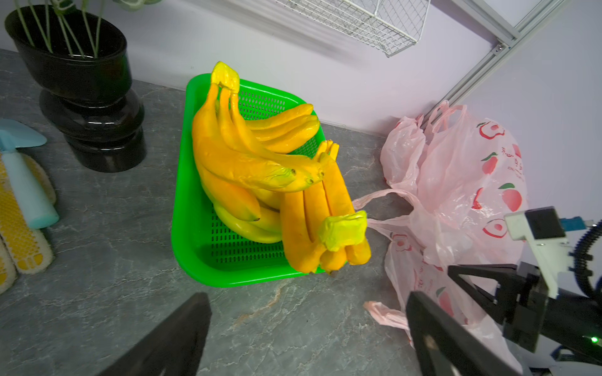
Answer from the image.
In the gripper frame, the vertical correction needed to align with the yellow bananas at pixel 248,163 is 1.0 centimeters up.
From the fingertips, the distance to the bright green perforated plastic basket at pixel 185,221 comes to 21.6 centimeters.
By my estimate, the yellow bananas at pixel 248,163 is 21.4 centimeters from the camera.
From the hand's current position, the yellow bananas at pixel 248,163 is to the left.
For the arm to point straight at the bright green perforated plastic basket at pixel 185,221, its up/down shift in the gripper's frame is 6.5 centimeters down.
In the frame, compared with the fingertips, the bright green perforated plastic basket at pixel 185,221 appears higher.
